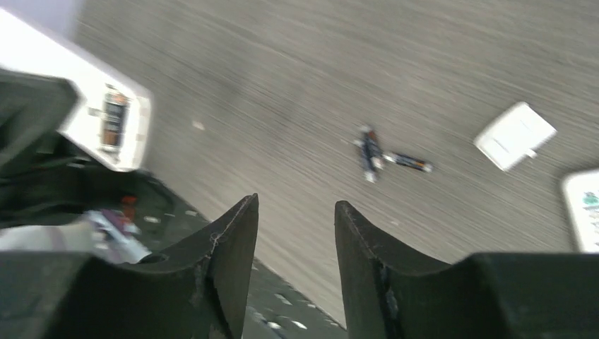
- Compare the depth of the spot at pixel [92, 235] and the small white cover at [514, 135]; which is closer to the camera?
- The small white cover at [514, 135]
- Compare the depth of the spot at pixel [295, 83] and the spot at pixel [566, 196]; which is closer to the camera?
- The spot at pixel [566, 196]
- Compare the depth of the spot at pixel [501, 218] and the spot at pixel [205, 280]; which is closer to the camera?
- The spot at pixel [205, 280]
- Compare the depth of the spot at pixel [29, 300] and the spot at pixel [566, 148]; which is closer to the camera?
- The spot at pixel [29, 300]
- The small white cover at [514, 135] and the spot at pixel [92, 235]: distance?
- Around 59.6 cm
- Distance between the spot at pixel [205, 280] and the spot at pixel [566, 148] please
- Around 29.6 cm
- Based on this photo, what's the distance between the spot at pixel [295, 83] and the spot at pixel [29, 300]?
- Around 32.9 cm
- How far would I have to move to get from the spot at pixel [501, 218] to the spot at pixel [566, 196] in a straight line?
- Around 4.8 cm
